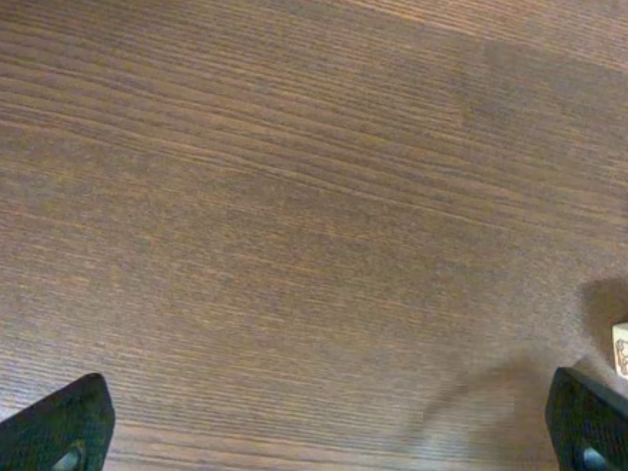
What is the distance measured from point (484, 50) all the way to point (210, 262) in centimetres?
19.7

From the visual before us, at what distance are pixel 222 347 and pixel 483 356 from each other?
0.478 feet

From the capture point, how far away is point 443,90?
10.25 inches

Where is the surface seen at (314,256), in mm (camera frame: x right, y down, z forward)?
(0, 12, 255)

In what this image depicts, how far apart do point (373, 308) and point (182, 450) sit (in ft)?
0.42

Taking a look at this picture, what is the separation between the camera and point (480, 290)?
0.26 metres

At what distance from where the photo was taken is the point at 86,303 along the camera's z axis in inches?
9.79

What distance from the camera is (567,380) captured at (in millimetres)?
87

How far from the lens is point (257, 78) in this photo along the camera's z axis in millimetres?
255

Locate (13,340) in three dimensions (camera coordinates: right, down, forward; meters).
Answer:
(-0.157, 0.055, 0.246)

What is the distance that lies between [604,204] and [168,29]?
0.879 ft

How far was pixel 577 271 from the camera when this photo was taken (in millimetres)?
263

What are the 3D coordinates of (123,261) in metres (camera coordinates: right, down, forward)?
(-0.101, 0.014, 0.250)

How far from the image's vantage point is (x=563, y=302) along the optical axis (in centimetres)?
26.2

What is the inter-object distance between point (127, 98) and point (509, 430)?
281mm

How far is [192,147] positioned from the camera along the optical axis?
0.25m

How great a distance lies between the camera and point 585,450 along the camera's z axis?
0.08 meters

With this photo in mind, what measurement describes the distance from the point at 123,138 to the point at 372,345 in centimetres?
17.5
